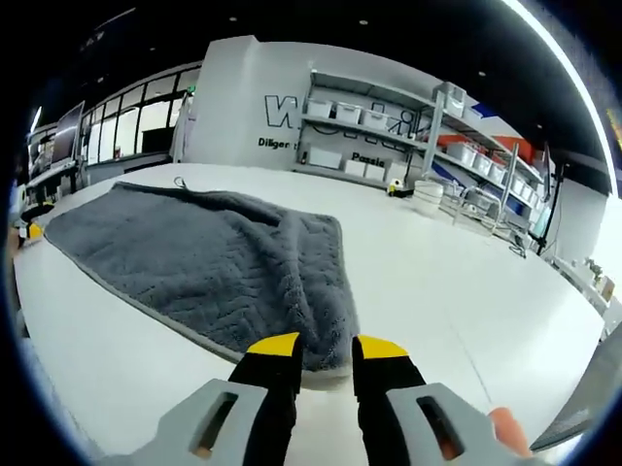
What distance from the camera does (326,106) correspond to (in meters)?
1.925

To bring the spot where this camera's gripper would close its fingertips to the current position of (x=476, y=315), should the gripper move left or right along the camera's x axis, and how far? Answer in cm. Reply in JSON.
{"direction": "right", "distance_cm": 19.3}

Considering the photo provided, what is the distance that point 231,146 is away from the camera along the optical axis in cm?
242.2

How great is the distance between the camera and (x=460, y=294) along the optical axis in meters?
0.247

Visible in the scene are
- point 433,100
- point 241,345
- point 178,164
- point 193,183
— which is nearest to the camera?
point 241,345

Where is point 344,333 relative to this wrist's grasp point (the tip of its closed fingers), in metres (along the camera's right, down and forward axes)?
(0.005, 0.014, 0.019)

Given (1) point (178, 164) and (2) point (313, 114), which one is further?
(2) point (313, 114)

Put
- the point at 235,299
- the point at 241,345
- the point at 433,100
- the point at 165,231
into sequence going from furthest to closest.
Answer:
the point at 433,100 → the point at 165,231 → the point at 235,299 → the point at 241,345

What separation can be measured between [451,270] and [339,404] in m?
0.310

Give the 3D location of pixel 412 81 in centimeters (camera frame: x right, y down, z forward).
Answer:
(128.7, -234.6, 207.1)

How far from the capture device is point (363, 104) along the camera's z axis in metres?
2.270

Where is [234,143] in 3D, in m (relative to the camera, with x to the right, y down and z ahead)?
(-1.229, -1.382, 2.415)

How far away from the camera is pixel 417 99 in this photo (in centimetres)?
173.5

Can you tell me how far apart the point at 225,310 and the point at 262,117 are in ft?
9.484

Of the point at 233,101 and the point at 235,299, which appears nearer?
the point at 235,299

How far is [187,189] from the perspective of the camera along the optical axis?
0.364 m

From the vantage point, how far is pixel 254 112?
89.37 inches

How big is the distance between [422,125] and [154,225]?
123.10 inches

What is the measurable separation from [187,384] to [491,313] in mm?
354

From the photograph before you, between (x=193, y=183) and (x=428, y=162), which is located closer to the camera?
(x=193, y=183)

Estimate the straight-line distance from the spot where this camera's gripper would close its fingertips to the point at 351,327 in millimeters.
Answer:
36

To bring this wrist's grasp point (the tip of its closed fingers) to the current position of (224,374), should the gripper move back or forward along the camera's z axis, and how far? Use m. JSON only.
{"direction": "back", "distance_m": 0.022}

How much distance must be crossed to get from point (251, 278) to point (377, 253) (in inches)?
7.99

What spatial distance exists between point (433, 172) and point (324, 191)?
269.1 centimetres

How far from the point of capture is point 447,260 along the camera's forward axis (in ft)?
1.154

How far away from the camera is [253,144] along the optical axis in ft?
8.144

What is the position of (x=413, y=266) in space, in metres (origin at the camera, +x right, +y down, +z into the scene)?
(0.142, 0.037, 0.302)
